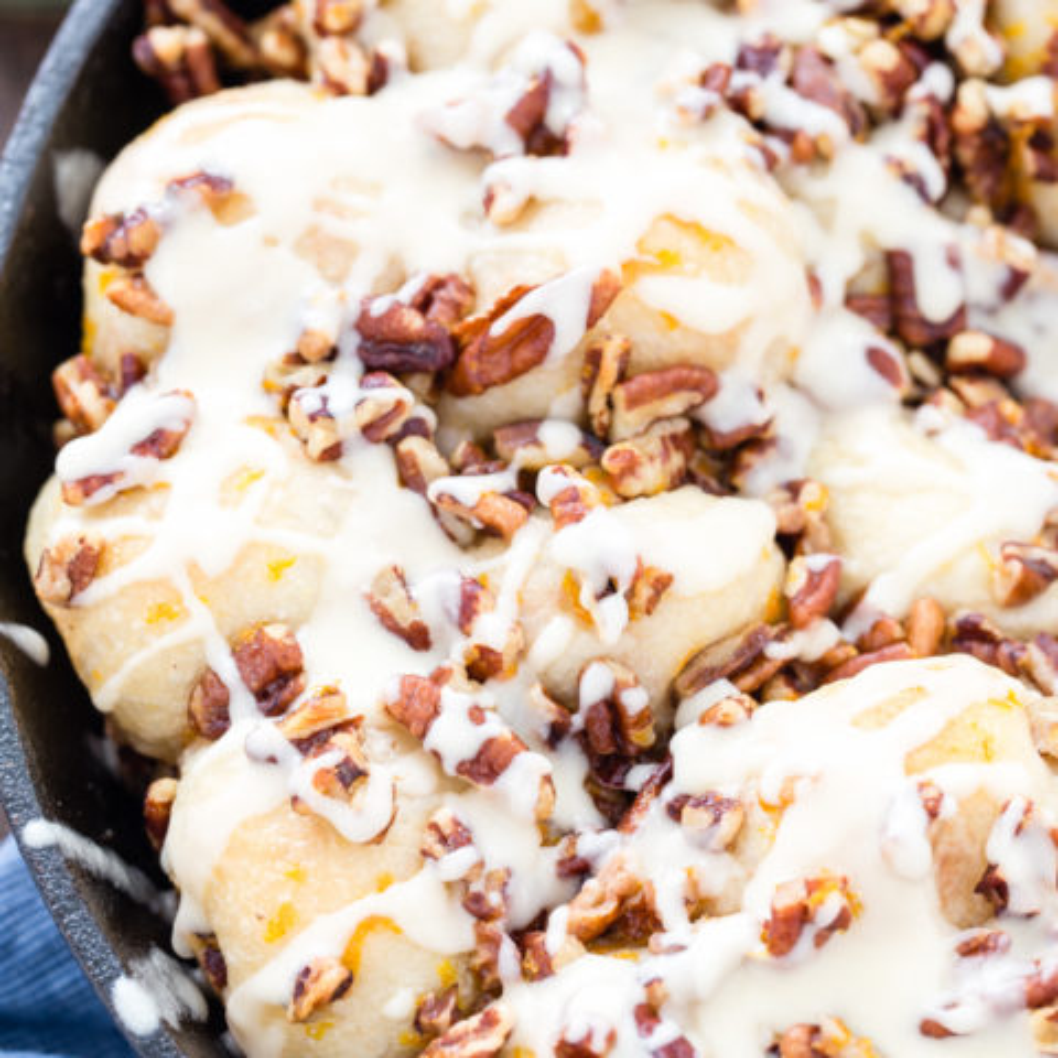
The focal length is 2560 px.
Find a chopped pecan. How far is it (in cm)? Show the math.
Position in the image: (516, 336)
Endpoints: (448, 380), (616, 276)
Apparent span = sqrt((616 - 448)^2 + (380 - 276)^2) = 198 px
Physical span: about 2.5 cm
Distance = focal length * physical span / apparent span = 2560 * 2.5 / 198 = 32.3 cm
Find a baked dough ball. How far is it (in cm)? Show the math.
Position in the image: (225, 574)
Endpoints: (62, 631), (424, 508)
Apparent span = sqrt((424 - 62)^2 + (631 - 508)^2) = 382 px
Physical span: about 4.8 cm
Distance = focal length * physical span / apparent span = 2560 * 4.8 / 382 = 32.2 cm
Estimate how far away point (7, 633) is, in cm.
32.8
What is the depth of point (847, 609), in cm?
33.4
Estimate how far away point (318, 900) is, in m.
0.305
